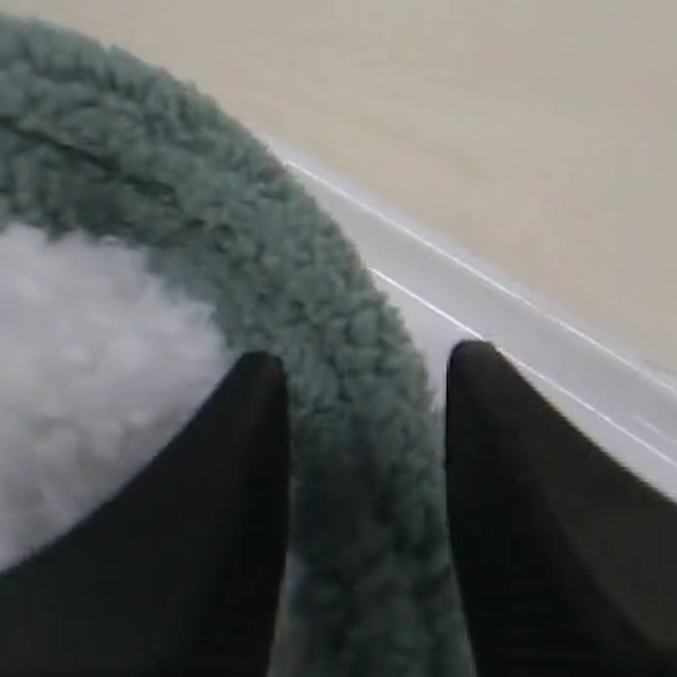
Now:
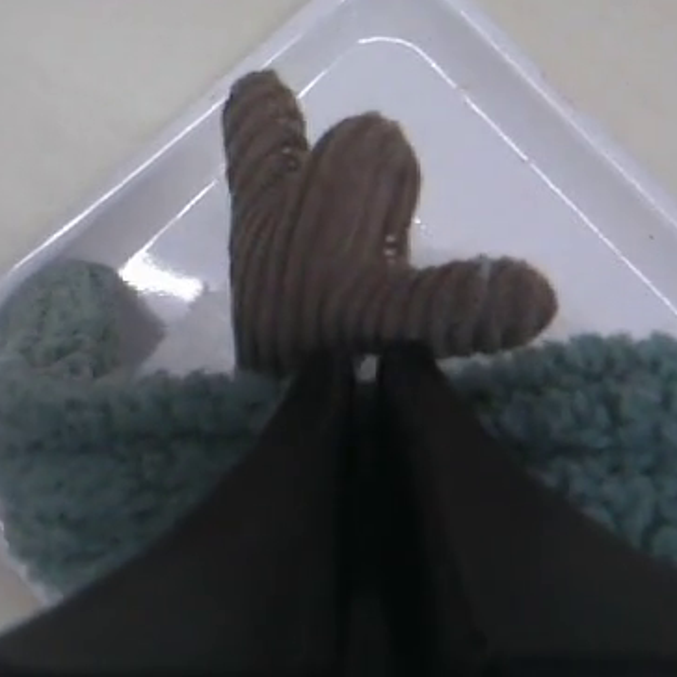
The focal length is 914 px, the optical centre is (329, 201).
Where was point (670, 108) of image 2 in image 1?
[359, 122]
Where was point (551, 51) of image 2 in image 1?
[251, 103]
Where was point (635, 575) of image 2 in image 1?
on the gripper
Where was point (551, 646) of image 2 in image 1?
on the gripper
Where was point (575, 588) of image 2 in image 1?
on the gripper
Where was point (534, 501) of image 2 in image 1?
on the gripper
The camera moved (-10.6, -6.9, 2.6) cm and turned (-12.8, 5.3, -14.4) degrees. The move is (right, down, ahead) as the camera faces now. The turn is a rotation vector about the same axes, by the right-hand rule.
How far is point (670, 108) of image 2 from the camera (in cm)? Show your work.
In image 1: (359, 122)
Lens distortion: small
Corrected for the turn = (359, 122) rotated by (12.8, -5.3, 14.4) degrees = (320, -90)
Shift in x = 320 - 670 = -350 px
Pixels from centre = 320 - 329 = -9 px
Depth = (focal length * move right - pixels from centre * move ahead) / shift = (914 * (-10.6) - (-9) * 2.6) / (-350) = (-9688.4 - (-23.4)) / (-350) = -9665 / (-350) = 27.6 cm
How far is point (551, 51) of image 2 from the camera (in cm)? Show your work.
In image 1: (251, 103)
Lens distortion: small
Corrected for the turn = (251, 103) rotated by (12.8, -5.3, 14.4) degrees = (214, -142)
Shift in x = 214 - 551 = -337 px
Pixels from centre = 214 - 329 = -115 px
Depth = (focal length * move right - pixels from centre * move ahead) / shift = (914 * (-10.6) - (-115) * 2.6) / (-337) = (-9688.4 - (-299)) / (-337) = -9389.4 / (-337) = 27.9 cm
